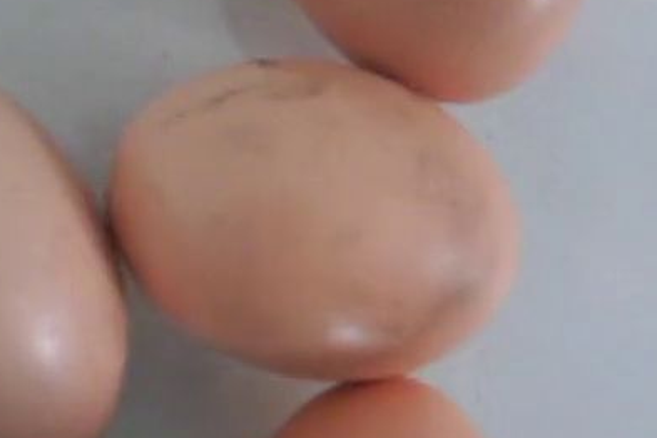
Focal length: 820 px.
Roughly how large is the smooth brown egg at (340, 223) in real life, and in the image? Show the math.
Real size ≈ 5.2 cm
Edges: (112, 186), (516, 253)
Size in pixels = √((516 − 112)² + (253 − 186)²) = 410 px
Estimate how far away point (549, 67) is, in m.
0.149
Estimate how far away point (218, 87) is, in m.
0.099
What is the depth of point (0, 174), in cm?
8.8
